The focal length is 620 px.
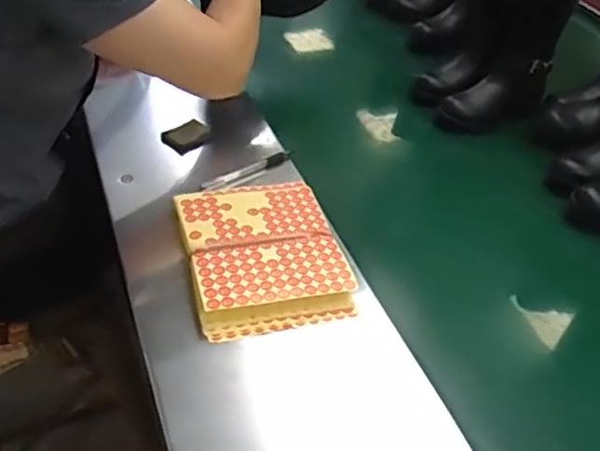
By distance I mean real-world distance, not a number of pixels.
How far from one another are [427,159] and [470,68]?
0.160 metres

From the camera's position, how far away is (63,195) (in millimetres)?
827

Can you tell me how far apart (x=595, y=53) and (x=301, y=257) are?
100.8cm

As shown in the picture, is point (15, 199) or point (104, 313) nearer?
point (15, 199)

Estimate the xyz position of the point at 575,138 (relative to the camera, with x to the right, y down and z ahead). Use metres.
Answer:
(0.402, -0.127, 0.912)

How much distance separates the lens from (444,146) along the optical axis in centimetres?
101.0

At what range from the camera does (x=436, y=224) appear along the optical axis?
1.034 metres

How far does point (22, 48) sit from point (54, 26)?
44 mm

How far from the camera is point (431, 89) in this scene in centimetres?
100.4

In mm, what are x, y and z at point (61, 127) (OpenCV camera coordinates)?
(-302, -124, 790)

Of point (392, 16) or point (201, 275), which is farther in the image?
point (392, 16)

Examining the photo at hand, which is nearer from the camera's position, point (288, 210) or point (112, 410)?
point (288, 210)

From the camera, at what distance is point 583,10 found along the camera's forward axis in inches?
54.04

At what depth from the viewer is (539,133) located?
946 millimetres

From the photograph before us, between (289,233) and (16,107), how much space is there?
14.12 inches

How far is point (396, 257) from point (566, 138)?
32.4 cm

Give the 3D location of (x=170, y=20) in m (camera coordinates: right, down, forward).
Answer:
(-0.146, -0.230, 0.702)

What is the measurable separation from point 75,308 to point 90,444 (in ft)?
1.268

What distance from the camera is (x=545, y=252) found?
94.0 centimetres

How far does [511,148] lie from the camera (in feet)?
3.185

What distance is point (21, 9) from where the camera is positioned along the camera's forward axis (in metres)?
0.672

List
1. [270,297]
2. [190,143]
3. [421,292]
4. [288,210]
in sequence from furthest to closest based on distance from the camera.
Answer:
[421,292], [190,143], [288,210], [270,297]

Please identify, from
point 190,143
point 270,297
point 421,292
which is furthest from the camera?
point 421,292
